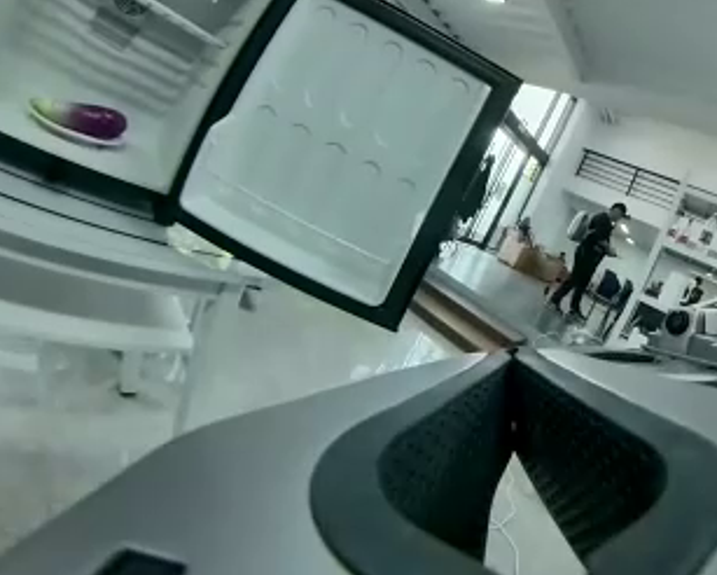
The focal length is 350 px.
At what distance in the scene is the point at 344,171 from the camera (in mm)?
527

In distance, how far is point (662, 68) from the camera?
1791 millimetres

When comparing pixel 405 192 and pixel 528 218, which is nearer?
pixel 405 192

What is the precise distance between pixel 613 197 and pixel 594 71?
1.378m

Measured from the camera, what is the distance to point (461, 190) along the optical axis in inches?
20.02

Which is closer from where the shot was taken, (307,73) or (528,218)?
(307,73)

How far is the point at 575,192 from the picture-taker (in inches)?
120.28

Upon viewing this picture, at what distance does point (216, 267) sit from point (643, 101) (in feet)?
11.839

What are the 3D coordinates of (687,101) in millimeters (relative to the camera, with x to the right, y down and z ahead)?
(2858, -1544, 1896)

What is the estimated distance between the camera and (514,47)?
2.938m

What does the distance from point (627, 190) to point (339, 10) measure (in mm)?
3480

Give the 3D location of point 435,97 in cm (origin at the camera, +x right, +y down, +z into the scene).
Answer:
(10.1, -28.4, 47.6)

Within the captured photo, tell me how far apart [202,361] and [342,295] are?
329 mm

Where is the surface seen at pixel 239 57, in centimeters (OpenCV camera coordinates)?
(-21.0, -33.2, 49.9)

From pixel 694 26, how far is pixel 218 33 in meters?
2.780

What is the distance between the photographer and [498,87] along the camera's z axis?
0.451 metres

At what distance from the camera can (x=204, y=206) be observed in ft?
1.753

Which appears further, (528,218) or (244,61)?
(528,218)

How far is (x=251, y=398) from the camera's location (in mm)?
1514

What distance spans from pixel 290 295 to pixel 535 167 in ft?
8.753

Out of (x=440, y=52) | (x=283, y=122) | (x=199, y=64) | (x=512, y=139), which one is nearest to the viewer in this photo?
(x=440, y=52)

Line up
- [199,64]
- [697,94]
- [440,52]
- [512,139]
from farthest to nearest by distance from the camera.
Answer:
[512,139] > [697,94] > [199,64] > [440,52]

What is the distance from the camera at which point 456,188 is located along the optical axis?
0.509 m
